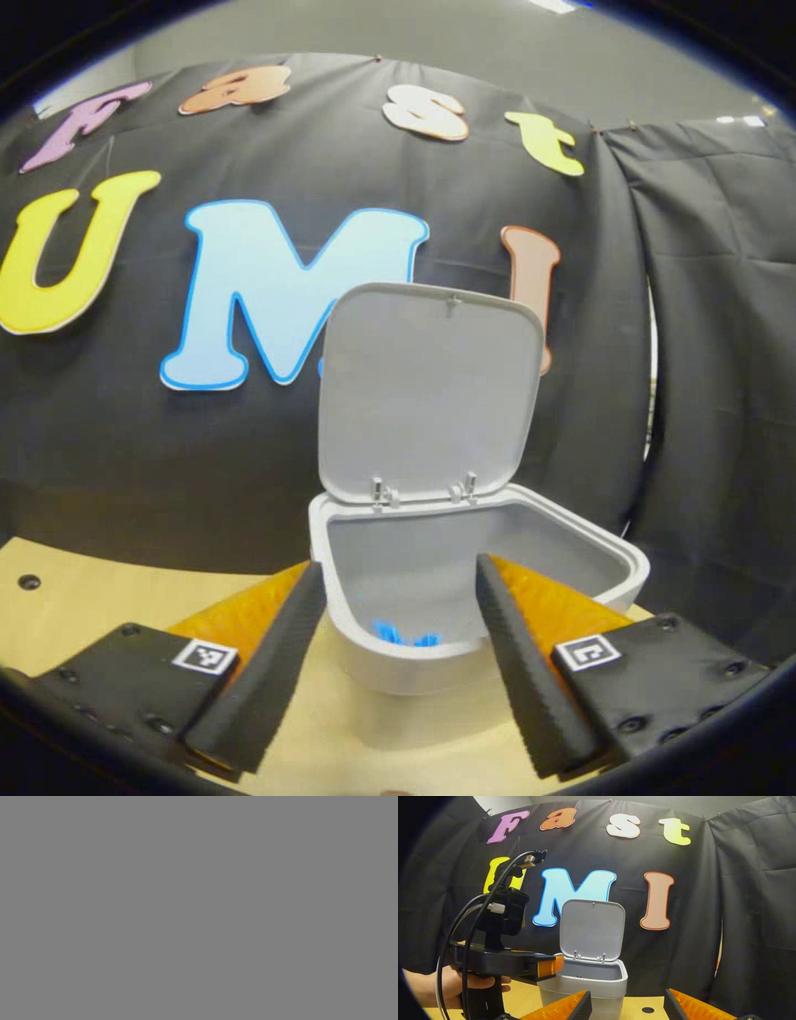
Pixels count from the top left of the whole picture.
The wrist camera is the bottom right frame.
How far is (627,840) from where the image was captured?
2.469 feet

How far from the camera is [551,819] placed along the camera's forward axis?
801mm

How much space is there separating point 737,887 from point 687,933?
0.393 meters

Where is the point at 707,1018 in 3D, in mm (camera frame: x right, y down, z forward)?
(72, 86, 61)

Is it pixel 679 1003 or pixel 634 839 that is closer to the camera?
pixel 679 1003

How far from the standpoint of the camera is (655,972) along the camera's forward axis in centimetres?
67.1

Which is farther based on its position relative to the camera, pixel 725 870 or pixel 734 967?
pixel 725 870

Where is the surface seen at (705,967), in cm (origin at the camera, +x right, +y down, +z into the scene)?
(56.2, 34.9, 61.3)

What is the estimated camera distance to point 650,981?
0.665 m

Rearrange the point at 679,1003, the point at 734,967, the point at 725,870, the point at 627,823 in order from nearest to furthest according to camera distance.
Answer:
1. the point at 679,1003
2. the point at 734,967
3. the point at 725,870
4. the point at 627,823

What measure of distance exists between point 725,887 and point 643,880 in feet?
1.474

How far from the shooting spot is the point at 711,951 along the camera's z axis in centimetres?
61.5

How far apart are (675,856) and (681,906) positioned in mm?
320

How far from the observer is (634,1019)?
0.435m

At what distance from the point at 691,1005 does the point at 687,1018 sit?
0.074 ft

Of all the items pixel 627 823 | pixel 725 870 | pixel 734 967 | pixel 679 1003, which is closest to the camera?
pixel 679 1003

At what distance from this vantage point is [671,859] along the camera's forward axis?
28.52 inches

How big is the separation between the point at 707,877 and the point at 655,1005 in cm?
79.3

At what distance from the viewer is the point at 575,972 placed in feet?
1.532

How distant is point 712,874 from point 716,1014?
0.873 m

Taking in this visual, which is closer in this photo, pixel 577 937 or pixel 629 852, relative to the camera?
pixel 577 937

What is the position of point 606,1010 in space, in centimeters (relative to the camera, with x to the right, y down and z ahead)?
(0.7, 24.2, 26.1)

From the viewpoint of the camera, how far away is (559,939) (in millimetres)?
684
